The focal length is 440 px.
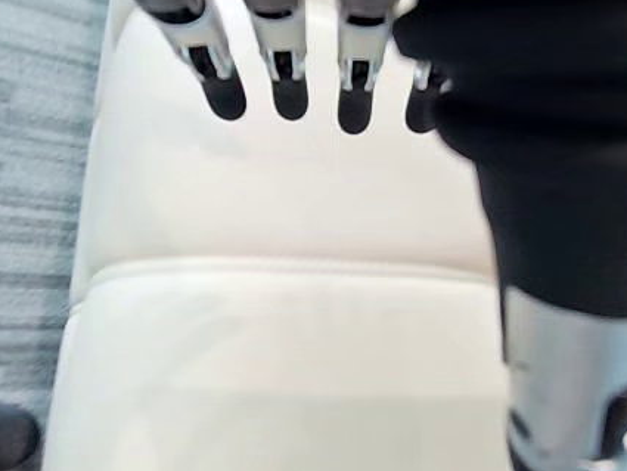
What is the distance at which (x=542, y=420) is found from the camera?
0.069m

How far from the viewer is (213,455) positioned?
211 millimetres

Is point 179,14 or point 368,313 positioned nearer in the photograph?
point 179,14

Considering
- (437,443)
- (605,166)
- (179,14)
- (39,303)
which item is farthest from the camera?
(39,303)

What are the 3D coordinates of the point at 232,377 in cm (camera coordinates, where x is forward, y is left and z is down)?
(22.3, 3.9, 6.9)

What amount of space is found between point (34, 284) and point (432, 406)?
1.576 ft

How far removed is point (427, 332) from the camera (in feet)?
0.925

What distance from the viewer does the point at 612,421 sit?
0.061 m

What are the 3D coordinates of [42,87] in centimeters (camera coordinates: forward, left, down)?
(59.9, 34.6, -19.0)

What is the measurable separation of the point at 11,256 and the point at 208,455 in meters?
0.450

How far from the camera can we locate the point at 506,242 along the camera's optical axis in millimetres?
59

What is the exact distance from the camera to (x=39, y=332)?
536 millimetres

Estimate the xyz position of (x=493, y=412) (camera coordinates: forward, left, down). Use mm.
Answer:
(291, -120, 118)

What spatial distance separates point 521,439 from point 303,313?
17.3 centimetres

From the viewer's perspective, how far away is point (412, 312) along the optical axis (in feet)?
0.923

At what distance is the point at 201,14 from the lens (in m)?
0.098

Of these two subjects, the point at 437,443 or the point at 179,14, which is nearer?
the point at 179,14

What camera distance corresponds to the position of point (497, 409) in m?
0.294

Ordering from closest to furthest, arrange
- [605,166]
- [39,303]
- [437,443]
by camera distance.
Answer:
1. [605,166]
2. [437,443]
3. [39,303]

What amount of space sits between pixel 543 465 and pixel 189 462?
0.558 feet

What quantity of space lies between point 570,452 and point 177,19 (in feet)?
0.370

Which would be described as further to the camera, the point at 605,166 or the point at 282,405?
the point at 282,405
